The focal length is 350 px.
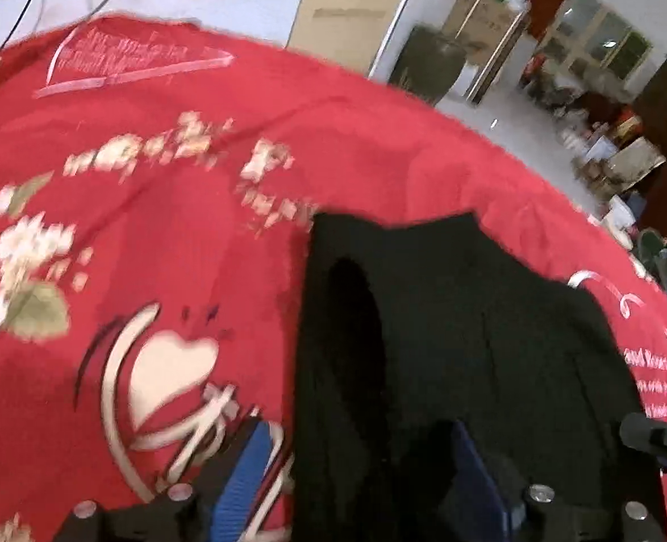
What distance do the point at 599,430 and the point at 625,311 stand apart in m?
0.173

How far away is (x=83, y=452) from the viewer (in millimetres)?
87

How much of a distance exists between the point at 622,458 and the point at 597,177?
9.370ft

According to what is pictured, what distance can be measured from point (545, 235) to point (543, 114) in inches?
162.81

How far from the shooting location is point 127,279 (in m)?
0.132

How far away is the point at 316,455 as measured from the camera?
0.109 metres

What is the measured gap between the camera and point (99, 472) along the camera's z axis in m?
0.085

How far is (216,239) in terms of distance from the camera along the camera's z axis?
0.157m

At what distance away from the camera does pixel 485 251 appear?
0.627 feet

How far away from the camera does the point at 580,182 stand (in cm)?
220.3

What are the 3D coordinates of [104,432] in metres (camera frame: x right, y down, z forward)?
(-0.083, 0.052, 0.095)

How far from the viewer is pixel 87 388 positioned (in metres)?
0.101

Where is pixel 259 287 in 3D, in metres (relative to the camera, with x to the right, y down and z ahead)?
(-0.032, 0.006, 0.148)

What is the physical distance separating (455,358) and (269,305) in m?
0.081

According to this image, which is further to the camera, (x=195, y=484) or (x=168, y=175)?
(x=168, y=175)

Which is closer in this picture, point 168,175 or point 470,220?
point 168,175

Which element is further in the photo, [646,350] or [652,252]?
[652,252]

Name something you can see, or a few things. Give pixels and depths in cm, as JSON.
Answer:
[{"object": "dark barrel", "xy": [432, 59], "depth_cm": 149.0}, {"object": "black pants", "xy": [455, 349], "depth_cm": 13.9}, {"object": "red bedspread", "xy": [97, 179], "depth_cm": 15.9}]
